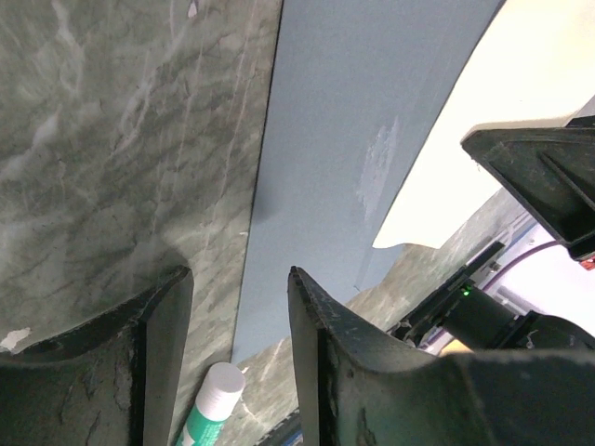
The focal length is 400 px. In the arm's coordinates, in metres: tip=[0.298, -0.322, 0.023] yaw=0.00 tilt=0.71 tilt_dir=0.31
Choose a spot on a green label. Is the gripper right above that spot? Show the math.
Green label: pixel (204, 427)
Spot straight below the gripper: (216, 253)
Offset right in the image ~ -0.022 m
Offset up in the image ~ -0.103 m
Image right, in the arm's axes = (cos(yaw), sin(yaw)) = (cos(0.00), sin(0.00)) = (1.000, 0.000)
Image up, in the arm's axes = (-sin(yaw), cos(yaw)) = (0.000, 1.000)
Move = offset right * image right + offset up * image up = -0.022 * (1.000, 0.000) + (-0.103) * (0.000, 1.000) = (-0.022, -0.103) m
Target = tip + move = (0.298, -0.322) + (-0.022, -0.103) = (0.276, -0.425) m
Distance to move = sqrt((-0.022)**2 + (-0.103)**2) = 0.105 m
Lined up (within 0.02 m)? 0.105 >= 0.02, so no
